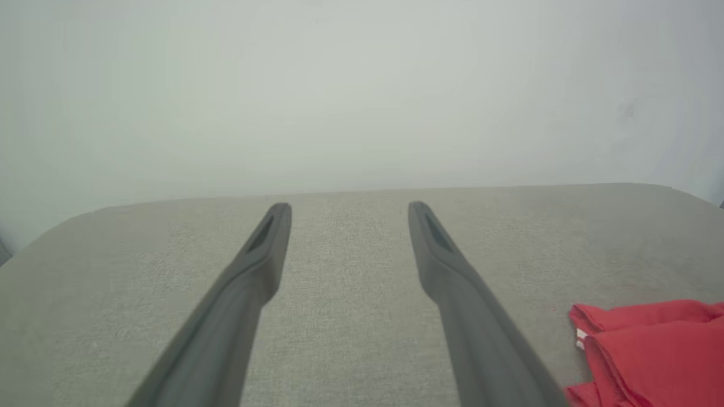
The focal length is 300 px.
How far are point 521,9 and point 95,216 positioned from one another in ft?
2.630

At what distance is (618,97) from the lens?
2.124 feet

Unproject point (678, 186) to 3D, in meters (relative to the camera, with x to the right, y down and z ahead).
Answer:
(0.891, -0.046, 0.800)

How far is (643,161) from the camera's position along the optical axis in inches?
29.22

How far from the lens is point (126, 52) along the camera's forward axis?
49.1 centimetres

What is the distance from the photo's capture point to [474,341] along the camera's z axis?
0.212 feet

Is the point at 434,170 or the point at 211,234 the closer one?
the point at 211,234

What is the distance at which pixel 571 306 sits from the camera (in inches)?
11.03

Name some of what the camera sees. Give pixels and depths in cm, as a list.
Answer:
- garment (671,351): 22.9 cm

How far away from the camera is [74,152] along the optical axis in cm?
56.2

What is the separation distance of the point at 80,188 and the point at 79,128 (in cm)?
13.6

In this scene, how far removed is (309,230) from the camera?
1.244ft

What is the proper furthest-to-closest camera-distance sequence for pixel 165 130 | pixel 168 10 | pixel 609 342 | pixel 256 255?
pixel 165 130 > pixel 168 10 > pixel 609 342 > pixel 256 255

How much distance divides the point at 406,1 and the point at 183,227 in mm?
517

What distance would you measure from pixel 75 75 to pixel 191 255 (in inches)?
18.12

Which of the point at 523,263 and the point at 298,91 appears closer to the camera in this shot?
the point at 523,263

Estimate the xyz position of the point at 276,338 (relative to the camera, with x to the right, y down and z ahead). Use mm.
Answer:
(-71, 111, 248)

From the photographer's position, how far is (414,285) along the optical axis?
0.980 ft
